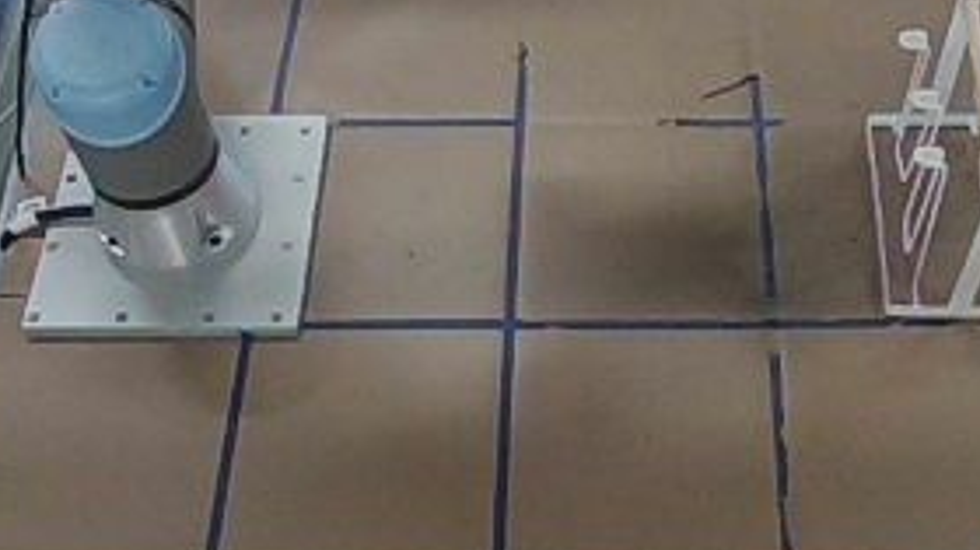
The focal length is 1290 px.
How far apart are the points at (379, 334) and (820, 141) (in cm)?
47.3
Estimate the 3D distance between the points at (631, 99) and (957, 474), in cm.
50.7
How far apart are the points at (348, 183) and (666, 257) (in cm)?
32.3
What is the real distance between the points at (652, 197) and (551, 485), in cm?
32.3
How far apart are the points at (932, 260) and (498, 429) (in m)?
0.43
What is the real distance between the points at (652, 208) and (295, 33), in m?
0.44
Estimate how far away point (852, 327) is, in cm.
117.8
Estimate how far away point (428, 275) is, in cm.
121.2
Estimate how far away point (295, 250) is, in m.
1.21
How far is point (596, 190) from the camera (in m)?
1.26
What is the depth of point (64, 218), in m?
1.23
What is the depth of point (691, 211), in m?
1.25
